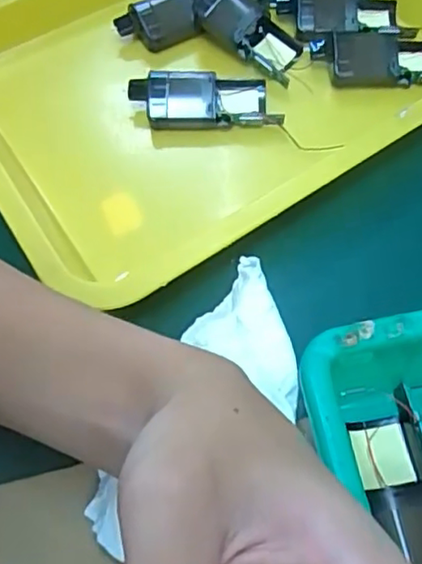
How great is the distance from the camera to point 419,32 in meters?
0.400

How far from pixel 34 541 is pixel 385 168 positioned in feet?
0.855

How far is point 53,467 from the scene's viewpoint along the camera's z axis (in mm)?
298

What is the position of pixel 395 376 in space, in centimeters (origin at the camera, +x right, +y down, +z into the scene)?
(8.4, 4.2, 28.1)

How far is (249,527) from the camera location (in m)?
0.150

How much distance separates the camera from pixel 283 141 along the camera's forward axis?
37.7 centimetres

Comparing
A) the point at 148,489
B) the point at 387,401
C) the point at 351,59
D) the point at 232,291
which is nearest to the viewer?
the point at 148,489

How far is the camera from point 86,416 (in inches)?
8.77

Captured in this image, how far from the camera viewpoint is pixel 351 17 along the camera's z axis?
0.403 m

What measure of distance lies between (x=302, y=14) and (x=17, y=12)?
0.205m

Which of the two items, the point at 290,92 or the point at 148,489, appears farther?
the point at 290,92

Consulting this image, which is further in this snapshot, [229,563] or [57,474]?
[57,474]

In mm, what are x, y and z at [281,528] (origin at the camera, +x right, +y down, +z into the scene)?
(16, 55, 147)

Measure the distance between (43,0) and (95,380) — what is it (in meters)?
0.324

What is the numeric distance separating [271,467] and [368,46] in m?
0.313

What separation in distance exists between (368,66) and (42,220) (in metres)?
0.224

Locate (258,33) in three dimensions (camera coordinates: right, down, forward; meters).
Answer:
(0.033, -0.173, 0.407)

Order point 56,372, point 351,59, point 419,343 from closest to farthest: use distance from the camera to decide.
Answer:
point 56,372 → point 419,343 → point 351,59

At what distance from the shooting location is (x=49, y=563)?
280mm

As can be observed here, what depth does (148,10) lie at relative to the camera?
0.414m

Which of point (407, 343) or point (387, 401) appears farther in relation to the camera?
point (387, 401)

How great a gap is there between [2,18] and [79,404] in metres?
0.319

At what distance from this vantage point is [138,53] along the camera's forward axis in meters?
0.440
